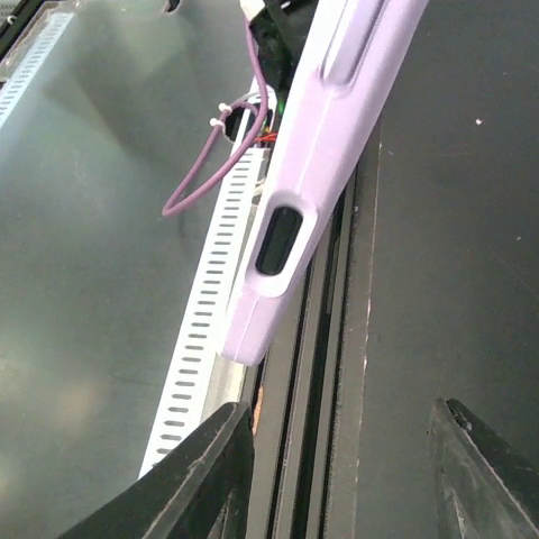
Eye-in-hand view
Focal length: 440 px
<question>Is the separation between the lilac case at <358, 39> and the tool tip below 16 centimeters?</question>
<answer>yes</answer>
